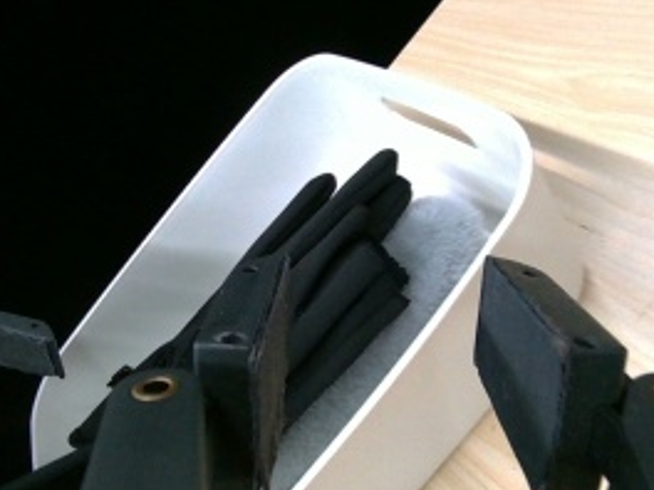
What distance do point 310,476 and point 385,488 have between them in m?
0.054

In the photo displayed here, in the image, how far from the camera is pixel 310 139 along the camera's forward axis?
340 millimetres

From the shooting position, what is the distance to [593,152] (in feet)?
0.916

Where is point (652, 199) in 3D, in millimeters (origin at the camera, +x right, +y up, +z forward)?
(151, 21, 248)

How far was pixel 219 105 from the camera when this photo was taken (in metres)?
0.930

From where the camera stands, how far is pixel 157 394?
0.222 feet

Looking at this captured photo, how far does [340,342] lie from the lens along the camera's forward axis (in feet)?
0.725

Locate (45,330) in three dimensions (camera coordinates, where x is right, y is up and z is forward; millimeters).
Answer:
(-112, -34, 214)

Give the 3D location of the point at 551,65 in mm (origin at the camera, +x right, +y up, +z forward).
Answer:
(136, 109, 326)

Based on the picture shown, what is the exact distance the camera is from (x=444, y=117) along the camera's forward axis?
24.1 centimetres

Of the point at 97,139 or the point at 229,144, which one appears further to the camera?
the point at 97,139

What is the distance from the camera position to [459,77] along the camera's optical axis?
372 mm

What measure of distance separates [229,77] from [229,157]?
0.639 metres

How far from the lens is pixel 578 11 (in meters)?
0.335

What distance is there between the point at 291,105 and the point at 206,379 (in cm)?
27.3

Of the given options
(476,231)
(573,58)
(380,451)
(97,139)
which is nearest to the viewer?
(380,451)

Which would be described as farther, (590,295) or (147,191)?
(147,191)

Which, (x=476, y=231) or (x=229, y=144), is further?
(x=229, y=144)

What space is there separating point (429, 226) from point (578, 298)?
77 millimetres

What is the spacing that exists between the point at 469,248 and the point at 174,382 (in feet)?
0.583

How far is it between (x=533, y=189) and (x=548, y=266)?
4.0 cm

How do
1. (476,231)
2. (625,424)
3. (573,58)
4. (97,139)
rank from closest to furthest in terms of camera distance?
(625,424)
(476,231)
(573,58)
(97,139)

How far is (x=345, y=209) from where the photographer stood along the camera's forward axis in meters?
0.250
